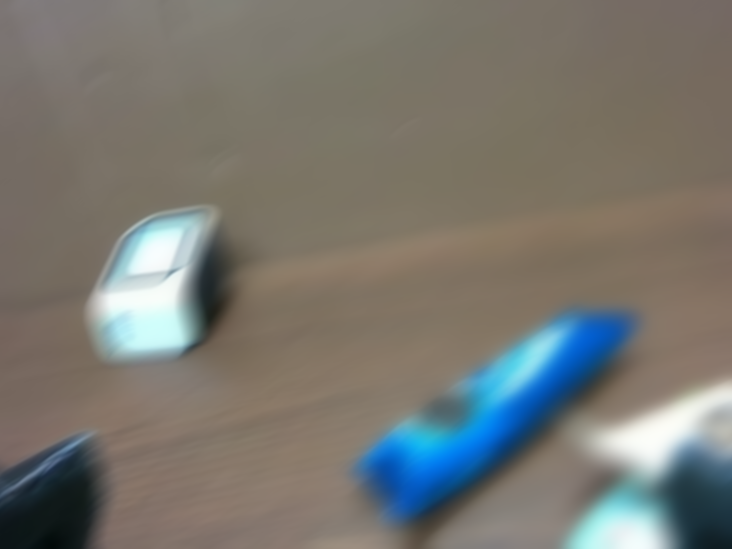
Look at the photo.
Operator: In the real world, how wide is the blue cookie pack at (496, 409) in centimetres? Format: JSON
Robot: {"estimate_cm": 4.8}
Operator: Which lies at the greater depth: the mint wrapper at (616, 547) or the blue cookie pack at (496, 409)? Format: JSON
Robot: {"estimate": "blue cookie pack"}
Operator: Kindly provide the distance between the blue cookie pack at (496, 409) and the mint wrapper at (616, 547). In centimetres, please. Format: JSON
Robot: {"estimate_cm": 9.9}
